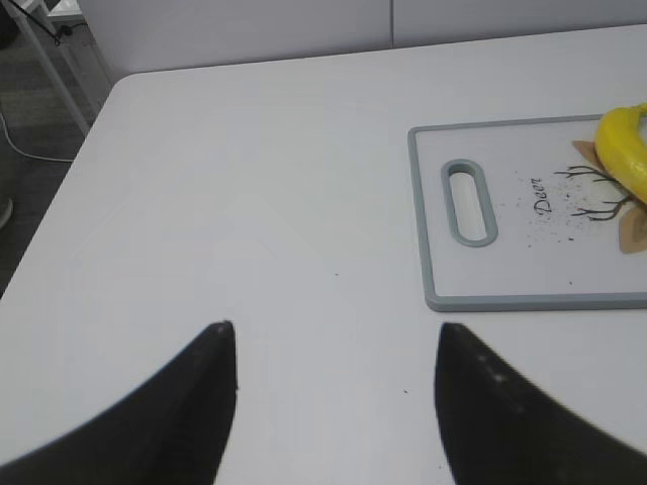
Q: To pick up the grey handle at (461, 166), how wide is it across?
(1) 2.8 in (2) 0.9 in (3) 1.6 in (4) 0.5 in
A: 3
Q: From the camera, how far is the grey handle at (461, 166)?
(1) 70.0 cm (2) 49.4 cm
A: 2
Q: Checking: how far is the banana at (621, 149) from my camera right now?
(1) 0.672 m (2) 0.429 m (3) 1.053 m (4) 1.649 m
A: 2
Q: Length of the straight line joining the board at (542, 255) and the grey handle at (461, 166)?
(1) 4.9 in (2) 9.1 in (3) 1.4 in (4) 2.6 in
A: 1
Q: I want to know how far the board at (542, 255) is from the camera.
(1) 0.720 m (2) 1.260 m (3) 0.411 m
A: 3
